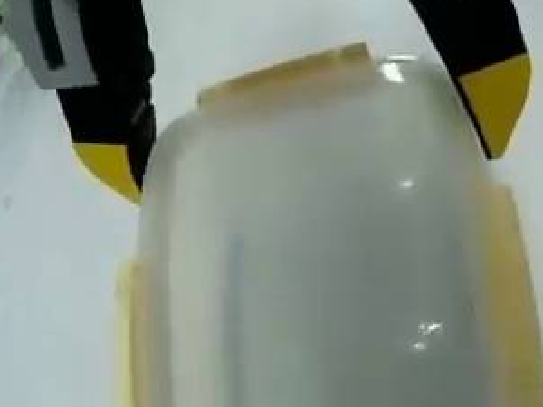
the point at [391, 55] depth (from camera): 0.206 m
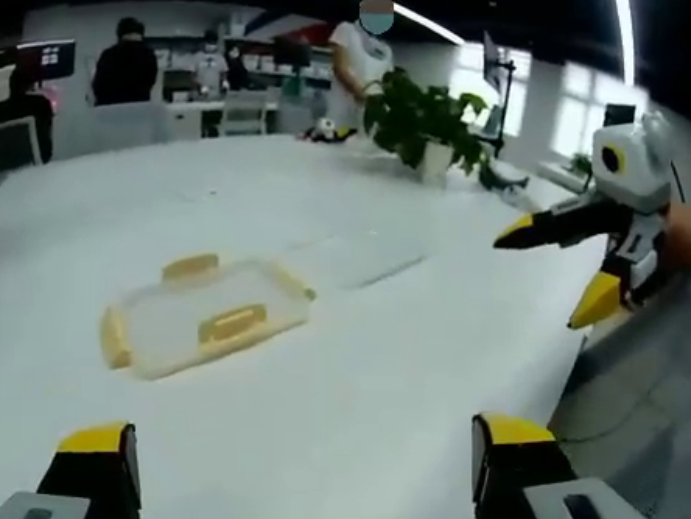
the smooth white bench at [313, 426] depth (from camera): 0.205 m
